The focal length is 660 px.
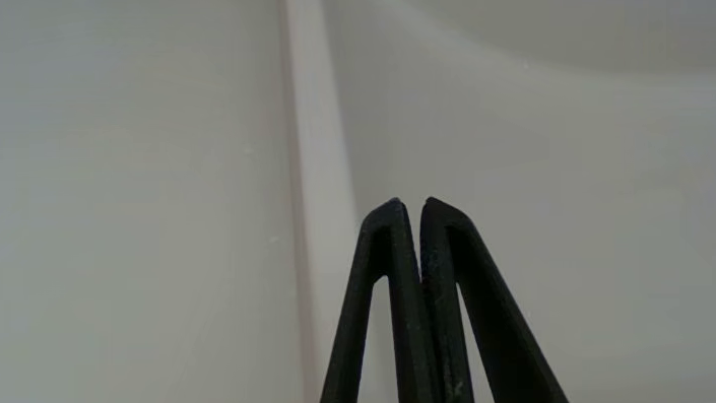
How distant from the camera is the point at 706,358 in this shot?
10.92 inches

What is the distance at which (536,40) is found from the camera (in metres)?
0.416

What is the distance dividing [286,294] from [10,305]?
10.4 centimetres

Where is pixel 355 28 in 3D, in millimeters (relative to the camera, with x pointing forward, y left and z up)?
(373, 1, 95)

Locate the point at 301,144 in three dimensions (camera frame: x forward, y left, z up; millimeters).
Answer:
(207, 18, 17)

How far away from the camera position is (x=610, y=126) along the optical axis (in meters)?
0.396

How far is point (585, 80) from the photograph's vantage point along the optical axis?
42.4 cm

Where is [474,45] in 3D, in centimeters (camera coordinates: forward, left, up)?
(41.6, -7.2, 9.6)

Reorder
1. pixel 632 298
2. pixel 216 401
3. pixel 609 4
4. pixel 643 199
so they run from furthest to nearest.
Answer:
pixel 609 4, pixel 643 199, pixel 632 298, pixel 216 401

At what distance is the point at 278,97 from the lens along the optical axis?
33.4cm

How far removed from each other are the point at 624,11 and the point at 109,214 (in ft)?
1.054

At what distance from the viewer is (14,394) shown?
0.217 metres

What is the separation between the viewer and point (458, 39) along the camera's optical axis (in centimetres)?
41.4

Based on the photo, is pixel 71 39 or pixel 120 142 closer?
pixel 120 142

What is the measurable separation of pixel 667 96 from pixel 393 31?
178 millimetres

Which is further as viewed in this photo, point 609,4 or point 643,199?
point 609,4

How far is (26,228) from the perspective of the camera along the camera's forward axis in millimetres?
272

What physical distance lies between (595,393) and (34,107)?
0.298 m

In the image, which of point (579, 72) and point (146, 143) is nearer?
point (146, 143)

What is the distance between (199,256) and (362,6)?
193 millimetres

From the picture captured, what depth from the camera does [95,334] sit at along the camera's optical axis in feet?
0.768

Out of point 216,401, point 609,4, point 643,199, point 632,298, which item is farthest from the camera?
point 609,4

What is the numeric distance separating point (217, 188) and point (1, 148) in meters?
0.111
